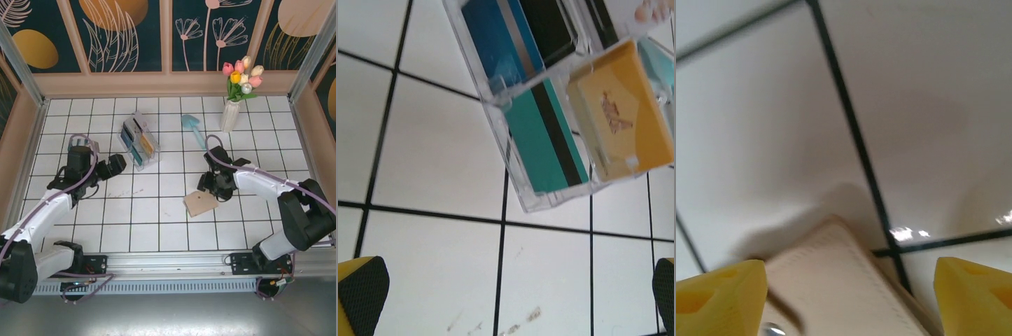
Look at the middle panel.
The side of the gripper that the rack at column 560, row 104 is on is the right.
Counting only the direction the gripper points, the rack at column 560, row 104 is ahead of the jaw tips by 14.0 cm.
